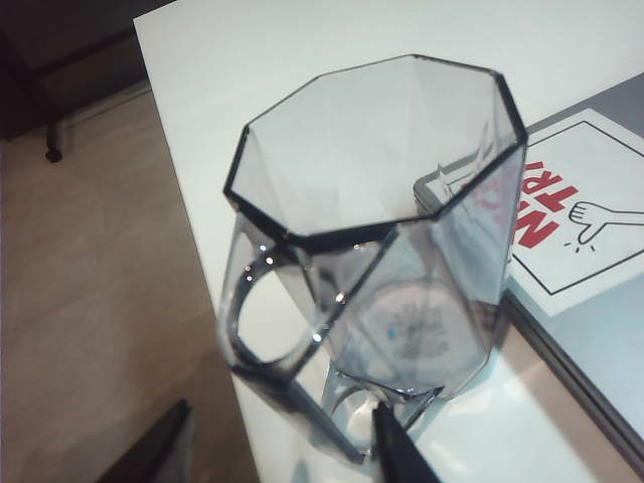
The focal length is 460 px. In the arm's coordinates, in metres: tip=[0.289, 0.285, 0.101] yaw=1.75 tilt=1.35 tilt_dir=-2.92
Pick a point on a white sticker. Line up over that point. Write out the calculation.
White sticker: pixel (578, 246)
Where the gripper would land: (285, 418)
Gap right in the picture ≈ 0.095 m
Gap up in the picture ≈ 0.085 m
Picture right, in the arm's axes = (cos(yaw), sin(yaw)) = (cos(1.75), sin(1.75)) = (-0.178, 0.984)
Picture up, in the arm's axes = (-sin(yaw), cos(yaw)) = (-0.984, -0.178)
Move = gap right * picture right + gap up * picture up = 0.095 * (-0.178, 0.984) + 0.085 * (-0.984, -0.178) = (-0.101, 0.078) m
Goal = tip + move = (0.289, 0.285) + (-0.101, 0.078) = (0.188, 0.363) m
Distance to move = sqrt((-0.101)^2 + 0.078^2) = 0.128 m
Lined up before moving (within 0.02 m)? 0.128 >= 0.02, so no
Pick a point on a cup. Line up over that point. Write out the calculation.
Cup: pixel (372, 188)
Where the gripper would land: (285, 418)
Gap right in the picture ≈ 0.015 m
Gap up in the picture ≈ 0.169 m
Picture right, in the arm's axes = (cos(yaw), sin(yaw)) = (cos(1.75), sin(1.75)) = (-0.178, 0.984)
Picture up, in the arm's axes = (-sin(yaw), cos(yaw)) = (-0.984, -0.178)
Move = gap right * picture right + gap up * picture up = 0.015 * (-0.178, 0.984) + 0.169 * (-0.984, -0.178) = (-0.169, -0.015) m
Goal = tip + move = (0.289, 0.285) + (-0.169, -0.015) = (0.120, 0.270) m
Distance to move = sqrt((-0.169)^2 + (-0.015)^2) = 0.170 m
Lined up before moving (within 0.02 m)? 0.170 >= 0.02, so no
